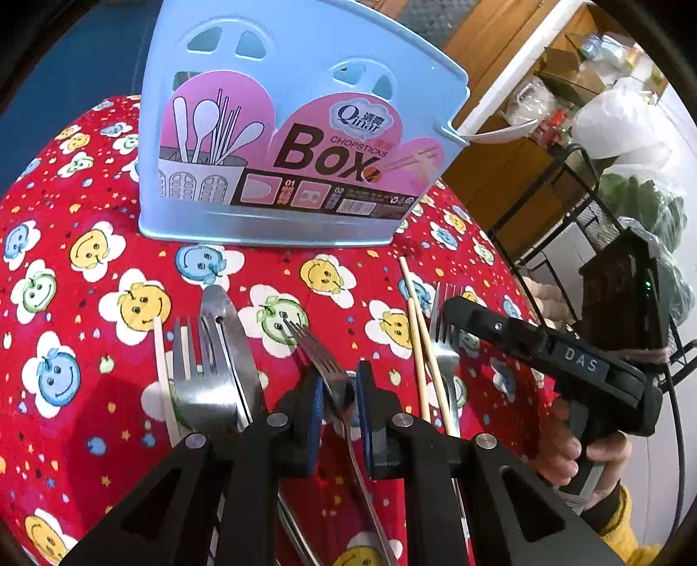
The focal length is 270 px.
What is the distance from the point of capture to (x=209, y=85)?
0.07 meters

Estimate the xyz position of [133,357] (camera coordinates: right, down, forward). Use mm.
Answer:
(-92, 26, 90)

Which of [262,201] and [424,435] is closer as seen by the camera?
[424,435]

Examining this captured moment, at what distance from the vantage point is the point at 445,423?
14.1 cm

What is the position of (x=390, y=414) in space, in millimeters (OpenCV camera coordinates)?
(16, 39, 83)

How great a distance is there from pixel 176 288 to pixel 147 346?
0.04 m

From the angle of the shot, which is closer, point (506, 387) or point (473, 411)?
point (473, 411)

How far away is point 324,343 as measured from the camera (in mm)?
138

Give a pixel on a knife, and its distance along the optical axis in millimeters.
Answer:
[231, 340], 115 millimeters

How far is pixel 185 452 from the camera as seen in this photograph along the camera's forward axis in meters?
0.06

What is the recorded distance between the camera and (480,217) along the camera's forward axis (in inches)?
36.21

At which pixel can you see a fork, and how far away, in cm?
(314, 348), 12.9 cm

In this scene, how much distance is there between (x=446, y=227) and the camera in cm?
29.7

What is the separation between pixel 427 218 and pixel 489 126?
114.2 cm

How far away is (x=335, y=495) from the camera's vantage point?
0.311 feet

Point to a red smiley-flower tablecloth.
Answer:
(87, 270)

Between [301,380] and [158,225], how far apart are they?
0.382 ft

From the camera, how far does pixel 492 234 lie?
46.8 cm

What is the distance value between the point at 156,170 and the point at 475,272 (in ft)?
0.95

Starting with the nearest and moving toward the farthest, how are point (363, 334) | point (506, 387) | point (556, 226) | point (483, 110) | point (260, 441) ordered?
point (260, 441), point (363, 334), point (506, 387), point (556, 226), point (483, 110)
